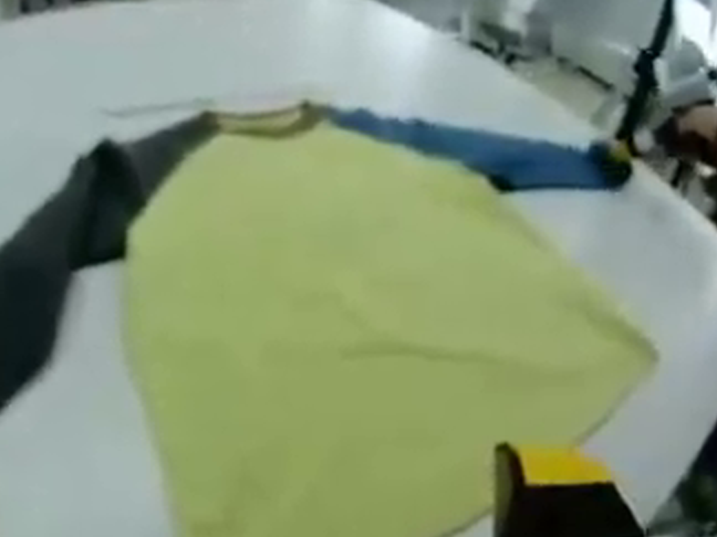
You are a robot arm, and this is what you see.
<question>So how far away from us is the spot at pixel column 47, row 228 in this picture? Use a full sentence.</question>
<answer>The spot at pixel column 47, row 228 appears at a camera distance of 11.1 in.</answer>
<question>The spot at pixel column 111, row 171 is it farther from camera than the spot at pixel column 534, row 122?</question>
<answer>no</answer>
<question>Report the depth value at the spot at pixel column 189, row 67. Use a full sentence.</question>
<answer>The spot at pixel column 189, row 67 appears at a camera distance of 22.2 in.</answer>
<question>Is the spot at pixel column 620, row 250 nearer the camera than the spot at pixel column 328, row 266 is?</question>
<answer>no</answer>
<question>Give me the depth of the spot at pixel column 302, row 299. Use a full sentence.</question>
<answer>The depth of the spot at pixel column 302, row 299 is 11.8 in.</answer>
